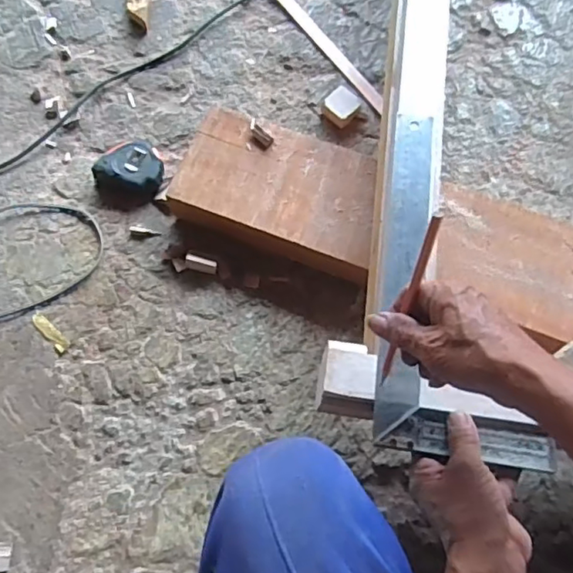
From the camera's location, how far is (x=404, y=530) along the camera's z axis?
2.149 ft

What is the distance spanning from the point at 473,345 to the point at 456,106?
534mm

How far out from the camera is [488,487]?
467 mm

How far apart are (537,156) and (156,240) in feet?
1.769

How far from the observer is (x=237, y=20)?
2.890ft

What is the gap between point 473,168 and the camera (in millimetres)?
814

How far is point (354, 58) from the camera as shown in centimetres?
86.0

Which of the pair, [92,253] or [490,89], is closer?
[92,253]

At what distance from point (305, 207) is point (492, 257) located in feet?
0.764

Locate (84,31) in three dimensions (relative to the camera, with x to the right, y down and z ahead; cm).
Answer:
(-31.5, -39.8, 86.4)

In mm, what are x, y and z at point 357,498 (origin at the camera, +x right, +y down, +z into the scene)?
(52, 157, 439)

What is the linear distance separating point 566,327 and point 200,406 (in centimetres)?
43.1

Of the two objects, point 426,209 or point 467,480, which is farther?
point 426,209

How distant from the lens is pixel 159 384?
27.37 inches

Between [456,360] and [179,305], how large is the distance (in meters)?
0.402

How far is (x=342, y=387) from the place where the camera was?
541 millimetres

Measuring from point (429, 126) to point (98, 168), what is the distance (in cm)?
43.0

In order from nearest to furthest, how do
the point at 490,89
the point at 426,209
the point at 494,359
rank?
the point at 494,359
the point at 426,209
the point at 490,89

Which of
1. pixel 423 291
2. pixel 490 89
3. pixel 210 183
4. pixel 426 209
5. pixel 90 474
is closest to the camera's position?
pixel 423 291

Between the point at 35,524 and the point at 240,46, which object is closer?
the point at 35,524

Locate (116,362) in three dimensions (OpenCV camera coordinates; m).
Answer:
(-0.209, 0.093, 0.699)

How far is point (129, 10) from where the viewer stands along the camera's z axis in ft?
2.799

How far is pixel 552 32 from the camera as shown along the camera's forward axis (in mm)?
885
